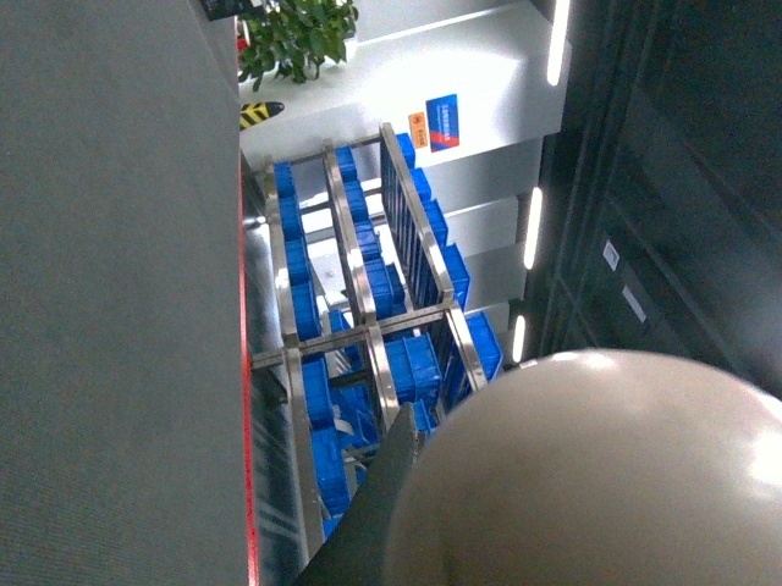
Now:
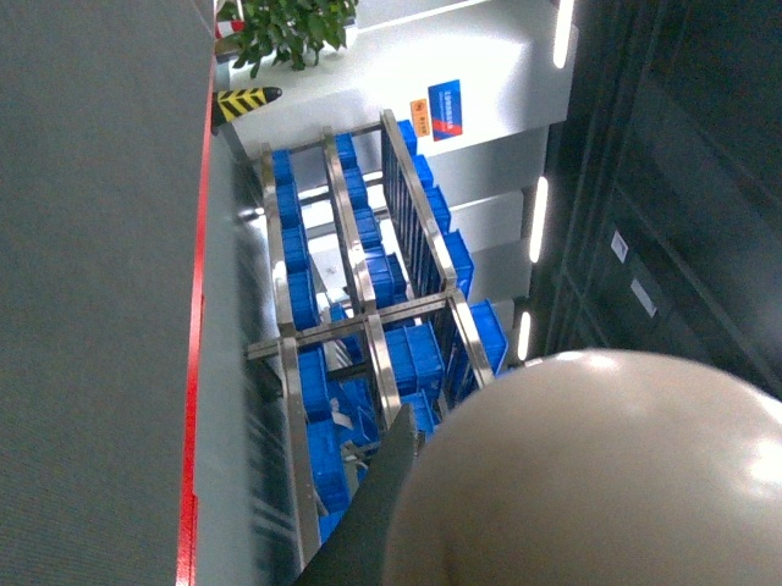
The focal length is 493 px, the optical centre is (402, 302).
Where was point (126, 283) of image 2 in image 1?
[205, 362]
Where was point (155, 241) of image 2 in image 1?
[218, 318]
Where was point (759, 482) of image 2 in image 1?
on the gripper
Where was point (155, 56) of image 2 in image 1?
[205, 148]
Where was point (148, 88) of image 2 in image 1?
[203, 182]
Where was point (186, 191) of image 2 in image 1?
[232, 263]
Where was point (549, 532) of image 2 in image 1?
on the gripper
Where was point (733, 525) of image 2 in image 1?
on the gripper
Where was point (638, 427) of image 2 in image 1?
on the gripper
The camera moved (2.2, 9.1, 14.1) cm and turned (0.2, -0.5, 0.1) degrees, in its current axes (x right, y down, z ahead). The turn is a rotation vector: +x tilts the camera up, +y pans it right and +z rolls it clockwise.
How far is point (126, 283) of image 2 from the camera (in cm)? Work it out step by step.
Same point in image 1: (205, 362)
Lens distortion: small
Corrected for the turn = (205, 362) rotated by (-0.2, 0.5, -0.1) degrees = (210, 364)
Parallax in x = 210 - 126 = 84 px
Pixels from centre = 210 - 402 = -192 px
Depth = (focal length · move right - pixels from centre · move ahead) / parallax = (493 · 2.2 - (-192) · 14.1) / 84 = (1084.6 - (-2707.2)) / 84 = 3791.8 / 84 = 45.1 cm
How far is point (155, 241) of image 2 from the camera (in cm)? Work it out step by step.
Same point in image 1: (218, 318)
Lens distortion: small
Corrected for the turn = (218, 318) rotated by (-0.2, 0.5, -0.1) degrees = (223, 320)
Parallax in y = 320 - 241 = 79 px
Pixels from centre = 320 - 302 = 18 px
Depth = (focal length · move down - pixels from centre · move ahead) / parallax = (493 · 9.1 - 18 · 14.1) / 79 = (4486.3 - 253.8) / 79 = 4232.5 / 79 = 53.6 cm
